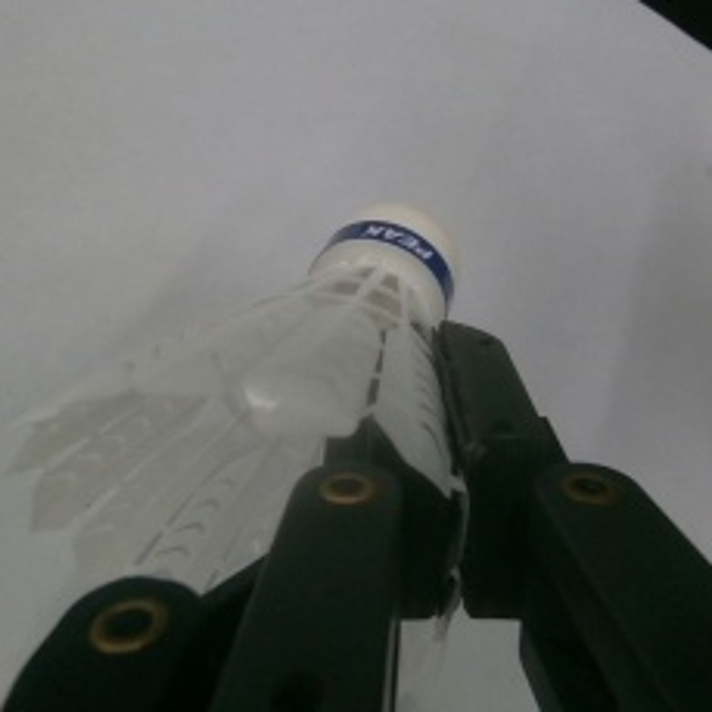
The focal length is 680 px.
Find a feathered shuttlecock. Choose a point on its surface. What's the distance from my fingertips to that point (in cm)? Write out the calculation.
Where the fingertips would meet: pixel (422, 383), depth ~ 11.4 cm
Feathered shuttlecock: pixel (343, 331), depth ~ 10.2 cm
Ahead = object depth - fingertip depth = 10.2 - 11.4 = -1.2 cm
Right of the fingertips ~ -1.3 cm
Down from the fingertips ~ -0.9 cm
Straight-line distance = sqrt(ahead**2 + right**2 + down**2) = sqrt((-1.2)**2 + (-1.3)**2 + (-0.9)**2) = 2.0 cm
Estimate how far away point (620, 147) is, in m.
0.242
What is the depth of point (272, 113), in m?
0.190
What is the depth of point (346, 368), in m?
0.097
